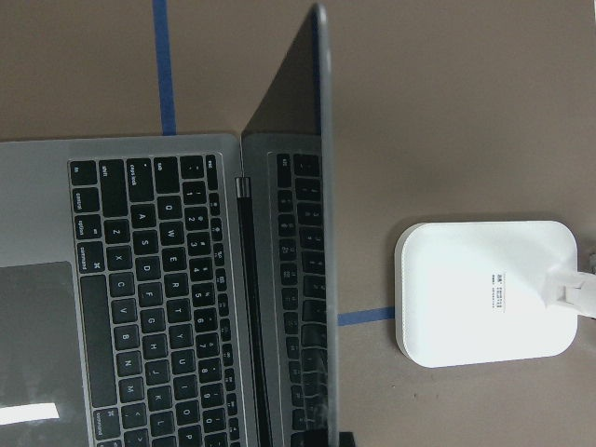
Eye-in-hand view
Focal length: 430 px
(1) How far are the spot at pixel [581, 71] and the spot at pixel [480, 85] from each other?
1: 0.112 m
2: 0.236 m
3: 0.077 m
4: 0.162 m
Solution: 1
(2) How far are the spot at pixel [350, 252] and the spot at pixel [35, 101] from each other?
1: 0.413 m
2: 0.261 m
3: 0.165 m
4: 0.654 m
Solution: 2
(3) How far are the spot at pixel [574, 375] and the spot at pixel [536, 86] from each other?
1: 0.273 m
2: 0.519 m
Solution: 1
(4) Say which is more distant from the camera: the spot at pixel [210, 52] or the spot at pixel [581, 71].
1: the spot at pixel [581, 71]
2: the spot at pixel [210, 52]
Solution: 1
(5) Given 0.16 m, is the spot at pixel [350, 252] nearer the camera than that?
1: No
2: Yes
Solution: 1
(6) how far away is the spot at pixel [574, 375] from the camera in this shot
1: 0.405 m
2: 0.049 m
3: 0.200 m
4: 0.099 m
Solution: 1
